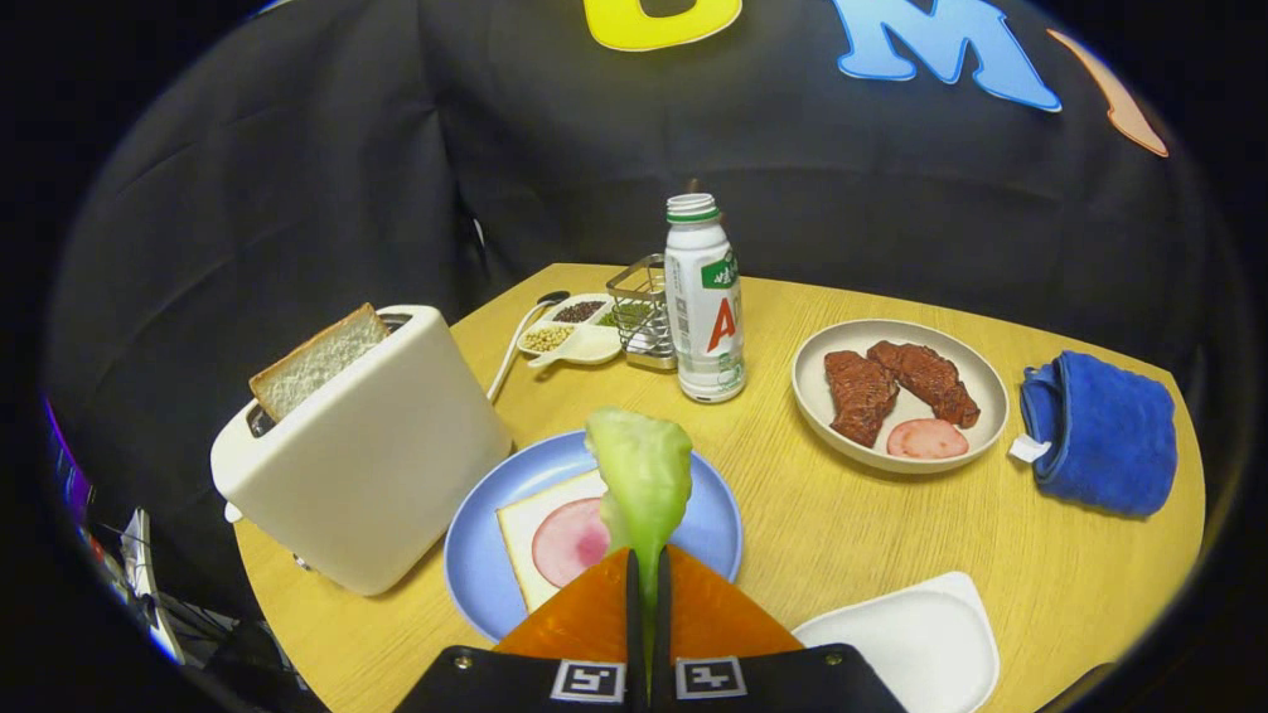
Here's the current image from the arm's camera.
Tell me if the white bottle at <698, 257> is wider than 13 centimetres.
No
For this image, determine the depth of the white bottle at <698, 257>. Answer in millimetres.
Maybe 286 millimetres.
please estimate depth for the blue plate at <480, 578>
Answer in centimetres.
Looks like 24.1 centimetres.
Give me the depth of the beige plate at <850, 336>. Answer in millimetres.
Estimated at 391 millimetres.
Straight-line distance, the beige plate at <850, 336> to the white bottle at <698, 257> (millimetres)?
Somewhere around 206 millimetres.
